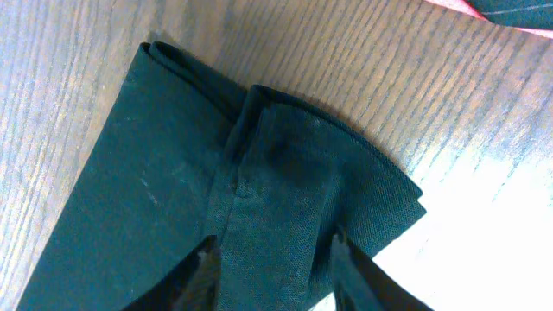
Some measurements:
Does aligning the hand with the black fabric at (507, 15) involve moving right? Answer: yep
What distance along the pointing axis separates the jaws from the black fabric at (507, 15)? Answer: It's 4.9 centimetres.
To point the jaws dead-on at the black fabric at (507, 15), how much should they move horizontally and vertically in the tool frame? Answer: The gripper should go 9.1 centimetres to the right and 7.5 centimetres up.
